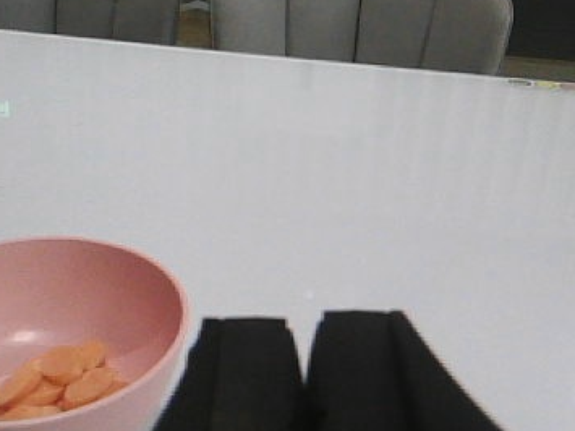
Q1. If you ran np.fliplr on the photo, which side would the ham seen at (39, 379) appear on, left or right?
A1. right

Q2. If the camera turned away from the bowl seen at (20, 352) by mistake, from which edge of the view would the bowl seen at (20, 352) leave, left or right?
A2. left

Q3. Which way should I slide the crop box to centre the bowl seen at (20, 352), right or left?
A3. left

